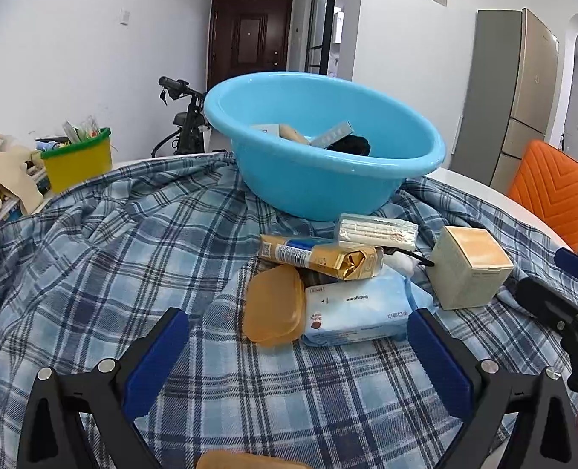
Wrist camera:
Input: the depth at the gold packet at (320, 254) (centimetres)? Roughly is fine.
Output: About 17 cm
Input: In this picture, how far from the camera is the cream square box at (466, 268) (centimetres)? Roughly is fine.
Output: About 17 cm
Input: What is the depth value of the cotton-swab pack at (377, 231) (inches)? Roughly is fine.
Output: About 9 in
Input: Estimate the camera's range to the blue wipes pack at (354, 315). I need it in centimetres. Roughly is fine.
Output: About 16 cm
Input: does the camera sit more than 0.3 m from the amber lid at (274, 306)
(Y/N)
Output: N
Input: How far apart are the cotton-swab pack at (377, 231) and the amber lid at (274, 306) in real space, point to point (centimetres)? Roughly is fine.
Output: About 11 cm
